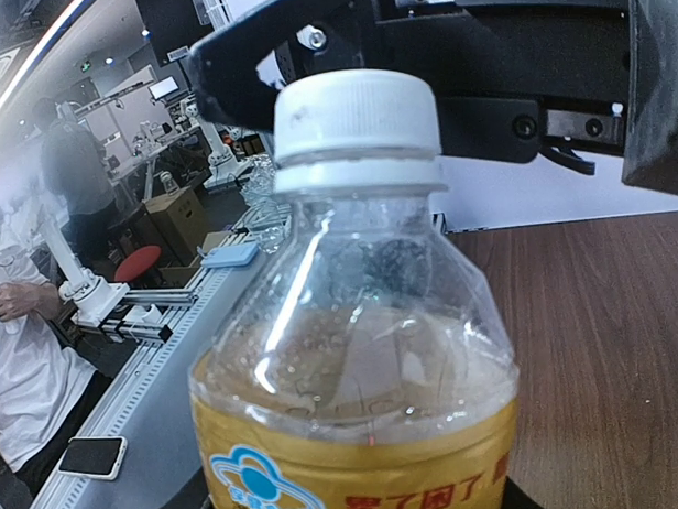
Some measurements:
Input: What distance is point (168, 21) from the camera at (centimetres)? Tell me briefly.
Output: It's 62.9 cm away.
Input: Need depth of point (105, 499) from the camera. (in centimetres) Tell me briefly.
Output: It's roughly 40.3 cm from the lens.
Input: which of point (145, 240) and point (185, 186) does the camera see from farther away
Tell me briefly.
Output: point (185, 186)
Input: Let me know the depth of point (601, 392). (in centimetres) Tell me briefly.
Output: The camera is 32.7 cm from point (601, 392).
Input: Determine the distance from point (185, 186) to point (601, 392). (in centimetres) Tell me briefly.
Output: About 316.8 cm apart.
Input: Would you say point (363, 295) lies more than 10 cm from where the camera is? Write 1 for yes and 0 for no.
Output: 0
